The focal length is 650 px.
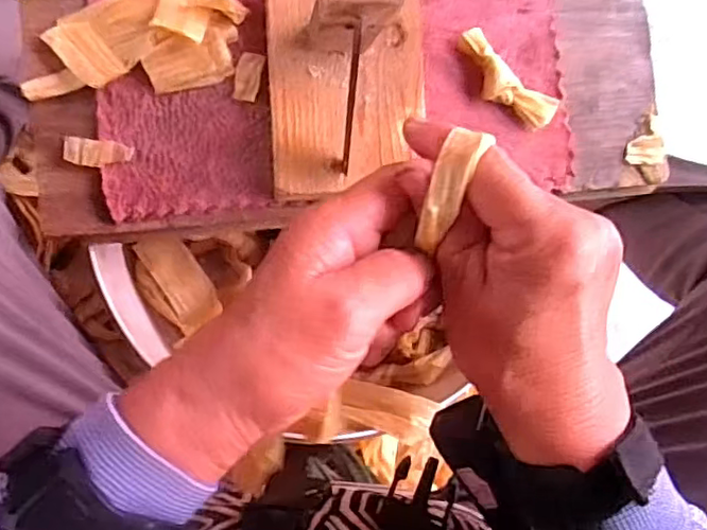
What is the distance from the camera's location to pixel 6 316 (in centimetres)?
33.5

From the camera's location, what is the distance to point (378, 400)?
42.8 cm

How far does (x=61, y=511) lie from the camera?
22.2cm

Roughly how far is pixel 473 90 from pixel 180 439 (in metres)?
0.277

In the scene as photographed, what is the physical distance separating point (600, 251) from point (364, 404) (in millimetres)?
226

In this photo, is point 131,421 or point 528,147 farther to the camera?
point 528,147

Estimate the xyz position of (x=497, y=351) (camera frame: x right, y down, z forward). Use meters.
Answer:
(0.056, 0.033, 0.251)

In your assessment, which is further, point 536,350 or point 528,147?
point 528,147

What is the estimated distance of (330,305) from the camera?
226mm

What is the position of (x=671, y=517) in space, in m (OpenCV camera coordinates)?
(0.129, 0.103, 0.263)

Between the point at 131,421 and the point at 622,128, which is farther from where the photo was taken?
the point at 622,128

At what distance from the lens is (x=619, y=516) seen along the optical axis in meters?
0.263

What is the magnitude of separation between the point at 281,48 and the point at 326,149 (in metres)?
0.065

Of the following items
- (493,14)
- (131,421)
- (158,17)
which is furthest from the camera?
(493,14)

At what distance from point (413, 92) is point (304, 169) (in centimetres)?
8.0

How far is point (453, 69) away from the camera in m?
0.402

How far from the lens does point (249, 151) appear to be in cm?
38.6

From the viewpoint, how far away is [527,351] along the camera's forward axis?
0.248 meters

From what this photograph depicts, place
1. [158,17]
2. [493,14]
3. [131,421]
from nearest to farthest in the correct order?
1. [131,421]
2. [158,17]
3. [493,14]

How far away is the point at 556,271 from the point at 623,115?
232mm

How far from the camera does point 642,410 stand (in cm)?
40.3

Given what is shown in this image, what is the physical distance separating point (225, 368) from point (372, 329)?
0.178ft

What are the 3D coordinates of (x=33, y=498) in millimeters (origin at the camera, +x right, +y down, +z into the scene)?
(-112, 82, 227)
